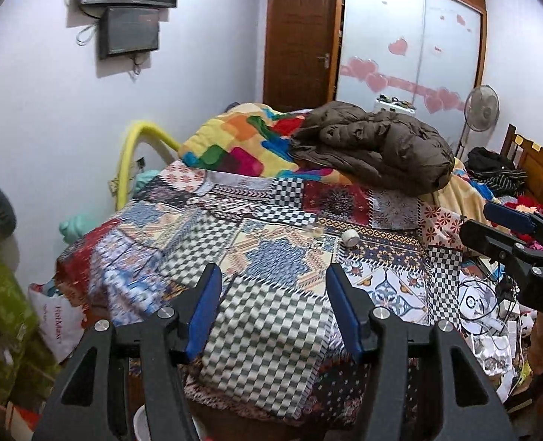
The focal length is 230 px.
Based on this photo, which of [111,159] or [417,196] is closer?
[417,196]

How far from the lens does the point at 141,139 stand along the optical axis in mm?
1193

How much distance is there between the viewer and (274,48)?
2240 mm

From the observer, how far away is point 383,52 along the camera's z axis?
1.485 metres

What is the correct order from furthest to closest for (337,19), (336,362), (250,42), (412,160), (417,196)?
(250,42) > (337,19) > (417,196) > (412,160) > (336,362)

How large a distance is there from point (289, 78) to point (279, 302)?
9.201ft

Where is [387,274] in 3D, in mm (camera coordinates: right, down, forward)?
(245, 117, 431)

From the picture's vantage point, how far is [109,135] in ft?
3.112

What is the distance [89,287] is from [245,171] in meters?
0.595

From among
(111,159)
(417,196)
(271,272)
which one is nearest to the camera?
(271,272)

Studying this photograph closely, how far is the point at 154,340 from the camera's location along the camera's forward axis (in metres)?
0.064

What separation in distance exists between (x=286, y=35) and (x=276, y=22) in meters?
0.230

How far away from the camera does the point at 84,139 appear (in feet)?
2.603

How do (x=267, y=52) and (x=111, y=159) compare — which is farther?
(x=267, y=52)

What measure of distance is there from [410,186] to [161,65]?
4.979 ft

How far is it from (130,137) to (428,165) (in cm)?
137.4

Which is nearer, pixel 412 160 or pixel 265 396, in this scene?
pixel 265 396

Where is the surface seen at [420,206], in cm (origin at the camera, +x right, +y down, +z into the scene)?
(43.4, -3.6, 56.6)

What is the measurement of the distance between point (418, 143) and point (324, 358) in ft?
1.762

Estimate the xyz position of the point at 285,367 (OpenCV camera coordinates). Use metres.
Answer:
(0.023, 0.254, 0.337)

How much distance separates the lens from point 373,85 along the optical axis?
171.6 centimetres

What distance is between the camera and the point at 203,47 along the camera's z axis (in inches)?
54.76

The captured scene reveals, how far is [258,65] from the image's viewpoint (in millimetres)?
2427
